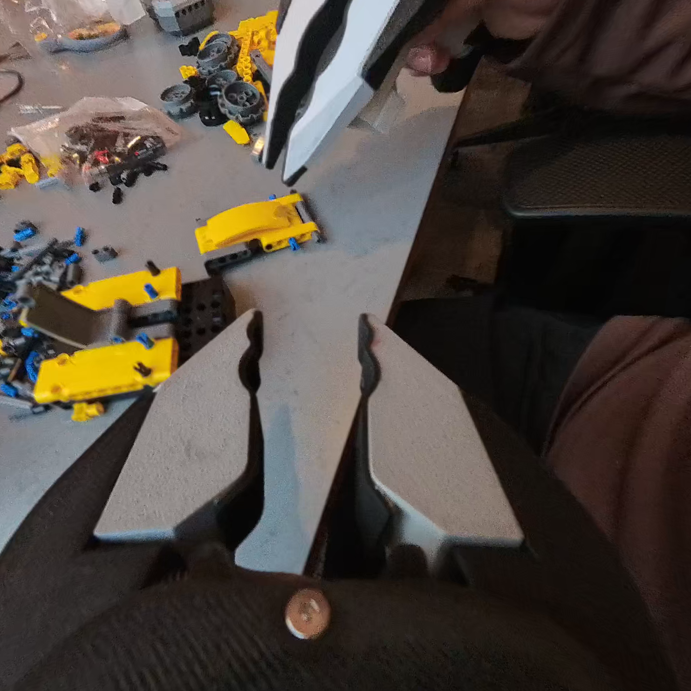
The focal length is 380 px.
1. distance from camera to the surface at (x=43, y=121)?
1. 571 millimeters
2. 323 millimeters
2
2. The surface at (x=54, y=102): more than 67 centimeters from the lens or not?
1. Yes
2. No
2
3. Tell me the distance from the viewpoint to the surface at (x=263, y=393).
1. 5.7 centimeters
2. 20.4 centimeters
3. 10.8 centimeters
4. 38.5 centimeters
2
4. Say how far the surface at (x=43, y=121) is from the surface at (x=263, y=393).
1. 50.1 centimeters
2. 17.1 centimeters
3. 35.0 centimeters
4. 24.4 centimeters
3
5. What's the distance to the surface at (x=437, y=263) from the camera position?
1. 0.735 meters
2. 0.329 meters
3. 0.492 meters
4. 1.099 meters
4
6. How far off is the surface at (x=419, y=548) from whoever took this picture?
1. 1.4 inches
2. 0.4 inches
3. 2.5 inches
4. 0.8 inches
3
